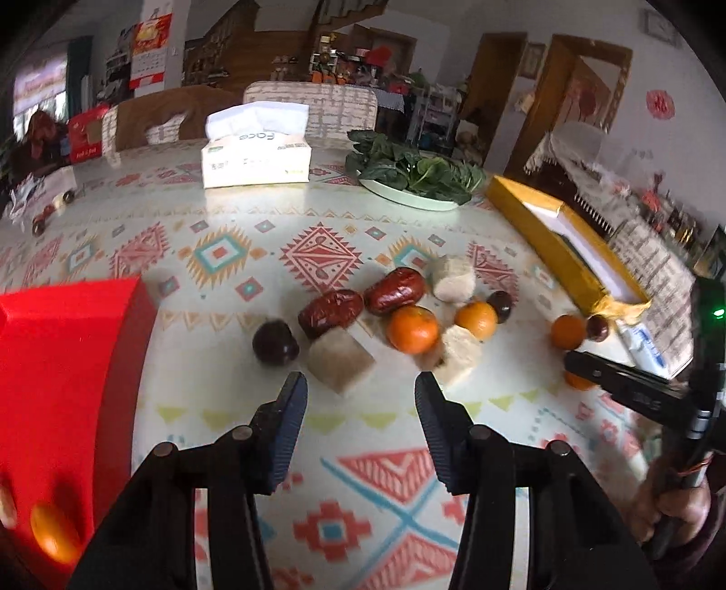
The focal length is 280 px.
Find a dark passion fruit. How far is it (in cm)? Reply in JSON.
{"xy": [275, 341], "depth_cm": 14.8}
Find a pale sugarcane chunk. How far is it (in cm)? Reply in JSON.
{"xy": [340, 361], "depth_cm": 14.2}
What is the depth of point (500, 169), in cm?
240.4
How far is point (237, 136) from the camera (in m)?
0.28
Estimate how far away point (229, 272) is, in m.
0.21
